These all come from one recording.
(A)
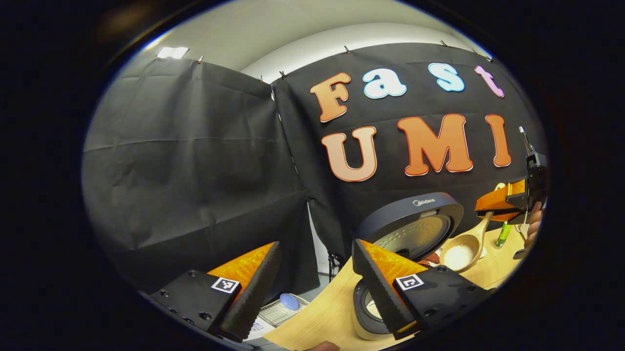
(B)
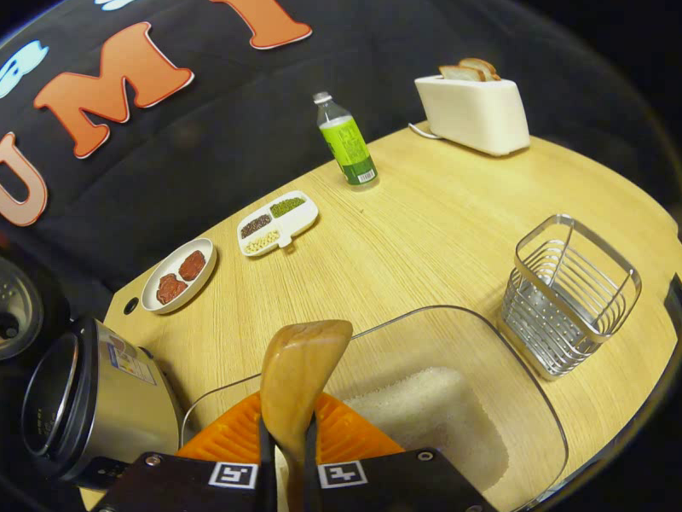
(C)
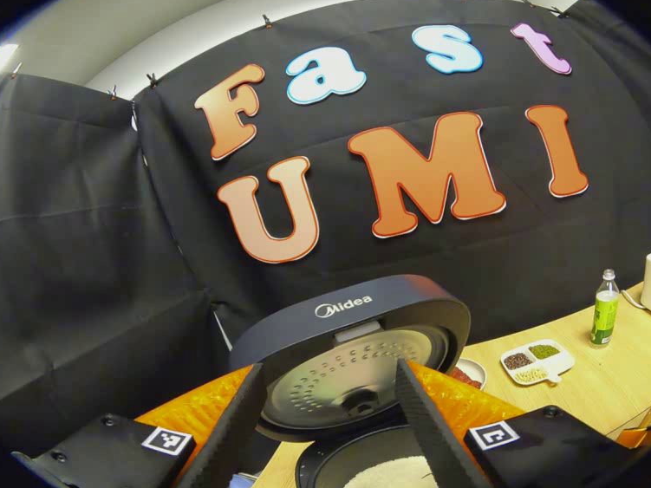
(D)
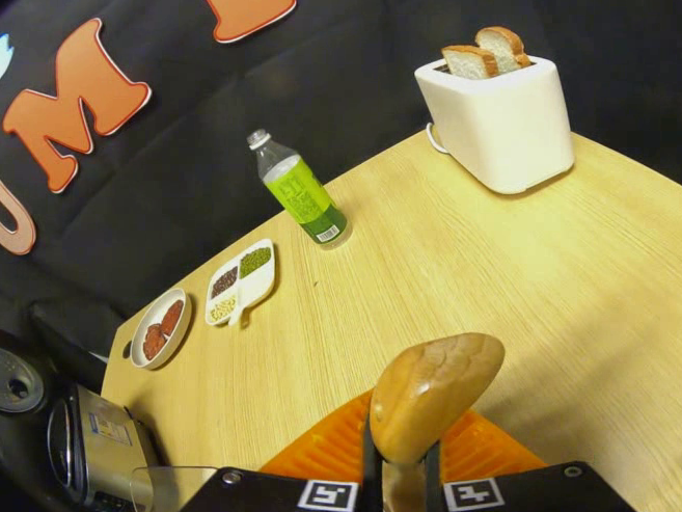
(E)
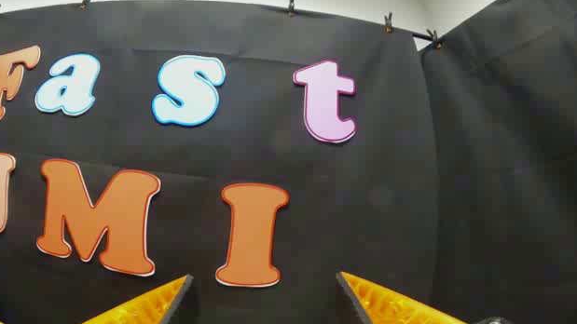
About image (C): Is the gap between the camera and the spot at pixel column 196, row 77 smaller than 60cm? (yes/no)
no
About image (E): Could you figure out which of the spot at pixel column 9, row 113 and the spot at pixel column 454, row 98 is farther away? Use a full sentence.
In terms of distance to the camera, between the spot at pixel column 9, row 113 and the spot at pixel column 454, row 98 the larger belongs to the spot at pixel column 454, row 98.
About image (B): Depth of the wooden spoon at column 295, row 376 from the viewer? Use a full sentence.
The wooden spoon at column 295, row 376 has a depth from the camera of 9.0cm.
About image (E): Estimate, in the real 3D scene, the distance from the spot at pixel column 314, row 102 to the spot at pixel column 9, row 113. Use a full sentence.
The estimated distance from the spot at pixel column 9, row 113 to the spot at pixel column 314, row 102 is 98.9cm.
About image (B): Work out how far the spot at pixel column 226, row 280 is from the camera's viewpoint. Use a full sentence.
The spot at pixel column 226, row 280 has a depth from the camera of 45.8cm.
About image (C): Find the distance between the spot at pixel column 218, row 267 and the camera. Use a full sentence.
The camera sees the spot at pixel column 218, row 267 at a depth of 94.8cm.
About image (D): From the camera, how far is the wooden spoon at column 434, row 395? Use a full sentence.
From the lens, the wooden spoon at column 434, row 395 is about 8.7cm away.
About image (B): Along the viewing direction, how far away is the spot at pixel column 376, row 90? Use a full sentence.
The estimated depth of the spot at pixel column 376, row 90 from the camera is 62.0cm.
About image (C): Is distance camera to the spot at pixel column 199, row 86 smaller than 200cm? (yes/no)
yes
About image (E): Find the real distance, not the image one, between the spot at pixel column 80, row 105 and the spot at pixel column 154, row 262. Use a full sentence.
The distance from the spot at pixel column 80, row 105 to the spot at pixel column 154, row 262 is 53.7cm.
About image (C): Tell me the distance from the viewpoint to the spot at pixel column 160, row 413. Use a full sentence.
The distance between the lens and the spot at pixel column 160, row 413 is 7.7cm.
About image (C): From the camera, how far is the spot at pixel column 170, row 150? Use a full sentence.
The spot at pixel column 170, row 150 is at a depth of 89.9cm.
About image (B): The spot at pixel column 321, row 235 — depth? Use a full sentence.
The range from the camera to the spot at pixel column 321, row 235 is 45.3cm.
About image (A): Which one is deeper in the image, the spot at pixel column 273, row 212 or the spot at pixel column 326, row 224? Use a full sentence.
Depth comparison of the spot at pixel column 326, row 224 and the spot at pixel column 273, row 212: the farther is the spot at pixel column 326, row 224.
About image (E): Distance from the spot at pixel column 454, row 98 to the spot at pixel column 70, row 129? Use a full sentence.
From the spot at pixel column 70, row 129 to the spot at pixel column 454, row 98 it is 130.7cm.
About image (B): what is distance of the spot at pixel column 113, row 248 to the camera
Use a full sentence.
The camera sees the spot at pixel column 113, row 248 at a depth of 60.4cm.
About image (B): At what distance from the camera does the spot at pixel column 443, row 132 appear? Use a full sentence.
Relative to the camera, the spot at pixel column 443, row 132 sits at a depth of 51.7cm.
